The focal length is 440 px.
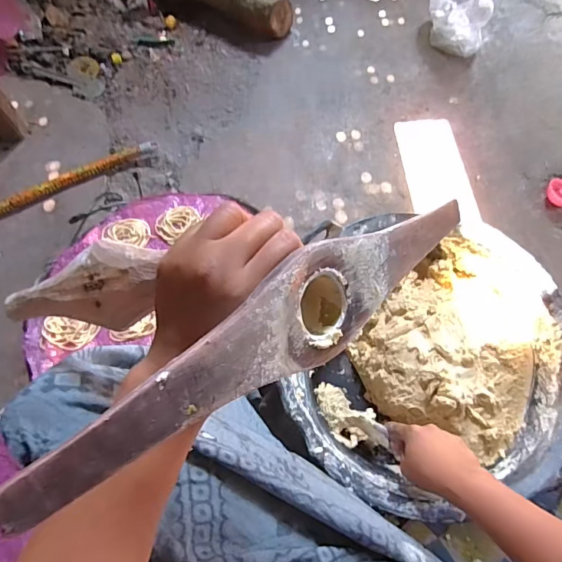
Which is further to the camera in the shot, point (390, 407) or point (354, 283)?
point (390, 407)

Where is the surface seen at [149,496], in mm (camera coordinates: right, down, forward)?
(-74, 124, 258)

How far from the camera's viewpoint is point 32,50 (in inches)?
43.21

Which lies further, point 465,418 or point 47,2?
point 47,2

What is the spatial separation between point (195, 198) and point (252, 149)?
25.0 centimetres

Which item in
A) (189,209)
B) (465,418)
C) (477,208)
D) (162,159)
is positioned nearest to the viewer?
(465,418)

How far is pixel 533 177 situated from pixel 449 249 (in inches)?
14.18

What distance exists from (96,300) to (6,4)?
109.4 cm

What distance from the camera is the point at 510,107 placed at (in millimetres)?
963

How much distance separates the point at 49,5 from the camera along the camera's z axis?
1.12 m

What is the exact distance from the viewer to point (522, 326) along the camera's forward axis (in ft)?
2.12

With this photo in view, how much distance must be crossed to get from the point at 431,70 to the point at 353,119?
238mm

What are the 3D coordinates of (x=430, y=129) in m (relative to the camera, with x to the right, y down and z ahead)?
(0.330, -0.331, 0.950)

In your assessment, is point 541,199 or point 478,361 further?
point 541,199

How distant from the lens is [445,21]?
1024 mm

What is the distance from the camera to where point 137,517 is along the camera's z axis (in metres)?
0.26

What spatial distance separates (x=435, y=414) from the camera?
0.61 metres

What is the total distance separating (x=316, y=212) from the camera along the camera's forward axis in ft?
2.87

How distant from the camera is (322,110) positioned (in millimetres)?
983

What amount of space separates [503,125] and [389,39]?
34.4cm

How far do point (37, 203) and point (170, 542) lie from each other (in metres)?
0.79

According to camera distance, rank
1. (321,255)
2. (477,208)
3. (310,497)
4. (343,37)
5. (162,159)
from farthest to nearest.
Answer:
(343,37)
(162,159)
(477,208)
(310,497)
(321,255)

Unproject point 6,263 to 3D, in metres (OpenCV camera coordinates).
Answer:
(-0.509, -0.031, 0.879)
